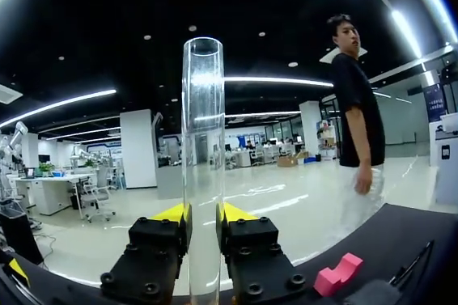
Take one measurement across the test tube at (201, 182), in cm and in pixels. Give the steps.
True size: about 2.1 cm
Edges: (184, 182), (223, 182)
Size in pixels = 223 - 184 = 39 px
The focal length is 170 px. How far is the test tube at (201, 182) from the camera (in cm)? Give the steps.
Depth = focal length * true size / size in pixels = 170 * 2.1 / 39 = 9.2 cm
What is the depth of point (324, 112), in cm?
527.8
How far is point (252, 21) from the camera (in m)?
2.233
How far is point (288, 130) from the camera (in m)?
5.689
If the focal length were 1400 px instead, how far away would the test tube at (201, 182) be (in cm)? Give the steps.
Depth = focal length * true size / size in pixels = 1400 * 2.1 / 39 = 75.4 cm
